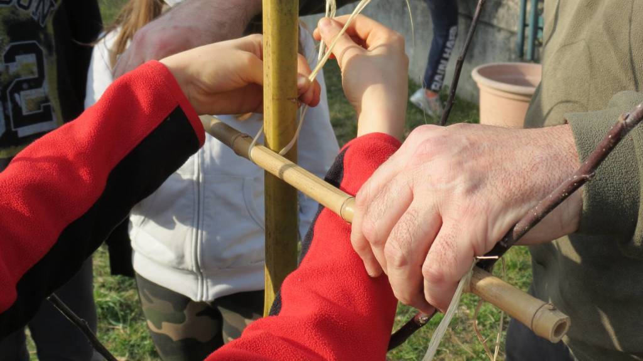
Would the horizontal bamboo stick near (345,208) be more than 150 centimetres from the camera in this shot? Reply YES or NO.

NO.

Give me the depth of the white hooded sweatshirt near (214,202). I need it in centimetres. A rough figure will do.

Roughly 147 centimetres from the viewpoint.

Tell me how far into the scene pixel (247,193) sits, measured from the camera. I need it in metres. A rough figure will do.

Somewhere near 1.47 metres.

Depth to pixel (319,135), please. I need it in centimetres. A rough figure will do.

Looks like 151 centimetres.

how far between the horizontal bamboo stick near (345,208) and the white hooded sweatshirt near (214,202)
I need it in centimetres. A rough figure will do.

It's about 56 centimetres.

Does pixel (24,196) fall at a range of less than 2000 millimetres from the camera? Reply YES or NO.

YES.

